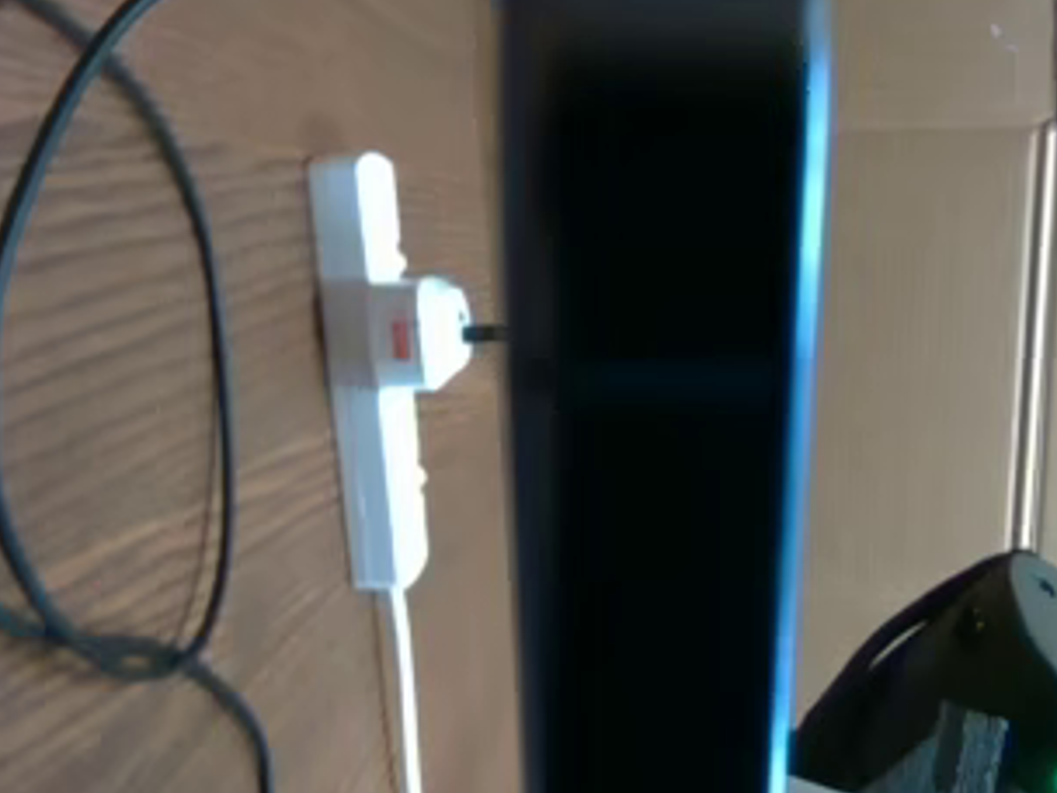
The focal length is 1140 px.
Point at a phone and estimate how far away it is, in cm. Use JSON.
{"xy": [658, 436], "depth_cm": 4.7}
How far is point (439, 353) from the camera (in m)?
0.52
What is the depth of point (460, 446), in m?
0.78
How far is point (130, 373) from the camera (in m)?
0.35
